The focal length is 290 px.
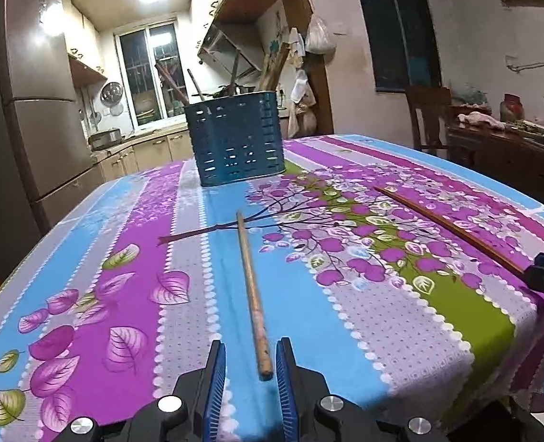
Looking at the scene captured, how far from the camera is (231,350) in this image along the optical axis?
0.155m

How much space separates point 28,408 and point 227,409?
5.40 inches

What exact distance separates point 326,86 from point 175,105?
2.498m

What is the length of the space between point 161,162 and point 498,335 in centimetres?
330.5

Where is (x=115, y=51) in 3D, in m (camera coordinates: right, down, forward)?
(-1.829, -2.201, 2.835)

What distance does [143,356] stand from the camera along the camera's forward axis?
0.509 feet

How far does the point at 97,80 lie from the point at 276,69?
3356mm

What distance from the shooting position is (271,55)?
2.150 metres

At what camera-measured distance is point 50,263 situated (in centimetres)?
31.0

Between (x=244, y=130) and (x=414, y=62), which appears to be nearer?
(x=244, y=130)

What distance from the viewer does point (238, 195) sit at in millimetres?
417

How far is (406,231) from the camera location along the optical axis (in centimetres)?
26.2

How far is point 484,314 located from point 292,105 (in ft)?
5.731

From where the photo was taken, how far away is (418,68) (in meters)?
1.880

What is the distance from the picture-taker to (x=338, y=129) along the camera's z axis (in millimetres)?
1690

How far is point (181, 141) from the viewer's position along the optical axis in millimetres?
3052

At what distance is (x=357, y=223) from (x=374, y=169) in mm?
220

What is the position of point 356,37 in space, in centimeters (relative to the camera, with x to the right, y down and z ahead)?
(54.2, -117.4, 154.4)

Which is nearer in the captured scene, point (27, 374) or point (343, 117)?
point (27, 374)

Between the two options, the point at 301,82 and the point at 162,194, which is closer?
the point at 162,194

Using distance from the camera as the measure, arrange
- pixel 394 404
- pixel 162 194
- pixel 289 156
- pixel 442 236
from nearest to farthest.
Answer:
pixel 394 404, pixel 442 236, pixel 162 194, pixel 289 156

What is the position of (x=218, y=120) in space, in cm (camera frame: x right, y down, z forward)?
(-8.1, -16.1, 44.4)

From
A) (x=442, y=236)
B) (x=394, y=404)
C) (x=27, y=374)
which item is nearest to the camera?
(x=394, y=404)
